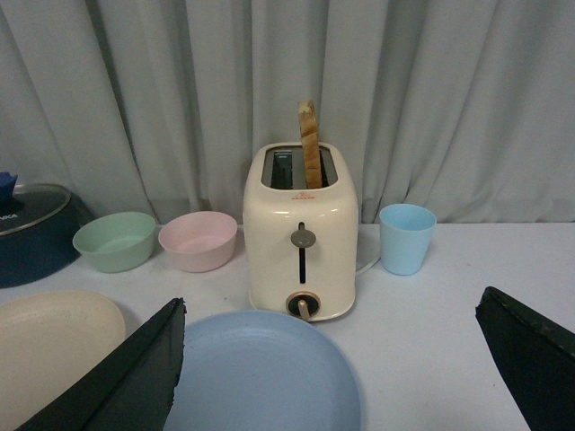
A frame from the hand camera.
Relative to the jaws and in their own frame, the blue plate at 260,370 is 1.5 in to the left, 10.0 in down and 6.7 in forward.
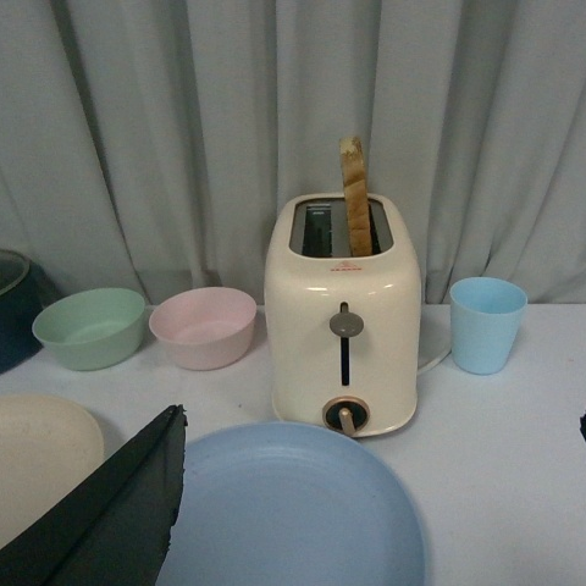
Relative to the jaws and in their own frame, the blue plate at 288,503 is 1.4 in to the left, 10.0 in down and 6.6 in forward.
